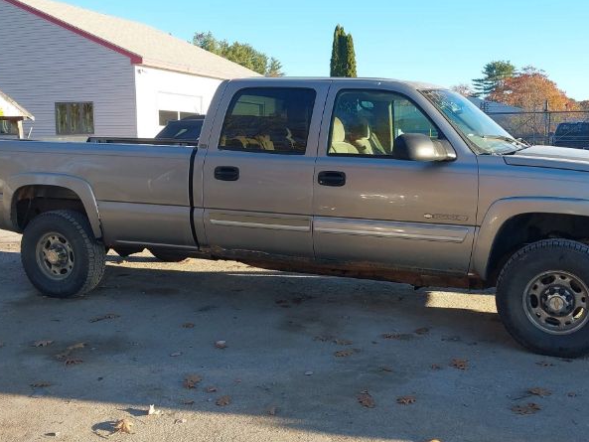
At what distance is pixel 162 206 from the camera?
598cm

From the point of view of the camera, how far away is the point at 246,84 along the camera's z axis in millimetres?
5869

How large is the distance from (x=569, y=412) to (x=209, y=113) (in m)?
3.69

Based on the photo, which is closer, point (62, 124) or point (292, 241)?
point (292, 241)

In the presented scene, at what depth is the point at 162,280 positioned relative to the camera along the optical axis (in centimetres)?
739

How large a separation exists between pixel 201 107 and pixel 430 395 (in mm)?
24106

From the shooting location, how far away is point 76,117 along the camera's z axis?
24.5 meters

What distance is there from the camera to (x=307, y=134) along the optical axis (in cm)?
553

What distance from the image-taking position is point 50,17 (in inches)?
938

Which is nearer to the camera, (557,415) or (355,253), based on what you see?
(557,415)

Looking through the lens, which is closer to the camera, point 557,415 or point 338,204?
point 557,415

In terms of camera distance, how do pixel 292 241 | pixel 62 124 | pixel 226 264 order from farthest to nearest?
1. pixel 62 124
2. pixel 226 264
3. pixel 292 241

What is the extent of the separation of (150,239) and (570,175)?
11.7 ft

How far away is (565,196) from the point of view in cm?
460

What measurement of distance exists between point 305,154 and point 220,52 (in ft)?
191

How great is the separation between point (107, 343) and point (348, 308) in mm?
2079

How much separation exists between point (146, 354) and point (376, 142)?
2.35 meters

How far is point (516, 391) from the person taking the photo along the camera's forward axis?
420cm

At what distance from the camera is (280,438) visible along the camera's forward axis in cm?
369

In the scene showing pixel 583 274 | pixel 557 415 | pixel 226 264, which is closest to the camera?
pixel 557 415

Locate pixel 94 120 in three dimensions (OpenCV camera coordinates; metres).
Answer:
(-6.83, -3.45, 24.01)

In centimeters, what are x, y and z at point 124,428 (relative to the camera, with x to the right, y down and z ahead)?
(-93, 114, 385)

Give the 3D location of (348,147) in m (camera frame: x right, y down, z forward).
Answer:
(0.43, -0.58, 5.42)
